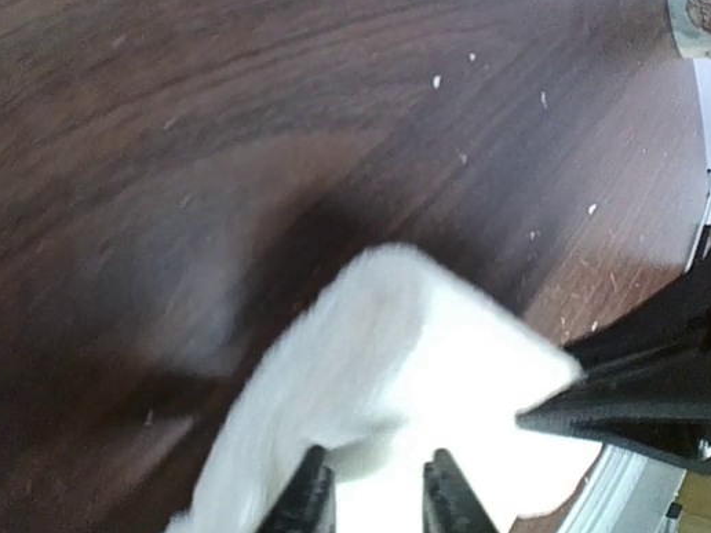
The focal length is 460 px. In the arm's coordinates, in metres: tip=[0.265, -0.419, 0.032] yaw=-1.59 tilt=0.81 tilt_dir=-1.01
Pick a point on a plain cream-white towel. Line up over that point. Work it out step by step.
Plain cream-white towel: at (407, 365)
Where the gripper would land: (364, 460)
Error right in the picture ≈ 0.011 m
Error up in the picture ≈ 0.022 m
Picture right, in the arm's axes = (cos(yaw), sin(yaw)) = (cos(-1.59), sin(-1.59)) = (-0.019, -1.000)
Picture up, in the arm's axes = (-sin(yaw), cos(yaw)) = (1.000, -0.019)
Move = error right * picture right + error up * picture up = 0.011 * (-0.019, -1.000) + 0.022 * (1.000, -0.019) = (0.022, -0.011) m
New position = tip + move = (0.265, -0.419) + (0.022, -0.011) = (0.287, -0.430) m
Length of the move = sqrt(0.022^2 + (-0.011)^2) = 0.025 m
Lined up to begin with (within 0.02 m)? 0.025 >= 0.02, so no
